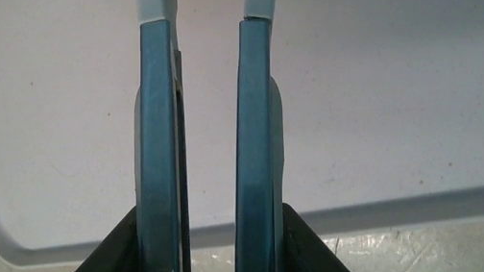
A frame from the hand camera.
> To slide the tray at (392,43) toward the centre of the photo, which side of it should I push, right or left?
Right.
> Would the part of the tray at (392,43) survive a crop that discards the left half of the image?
Yes.
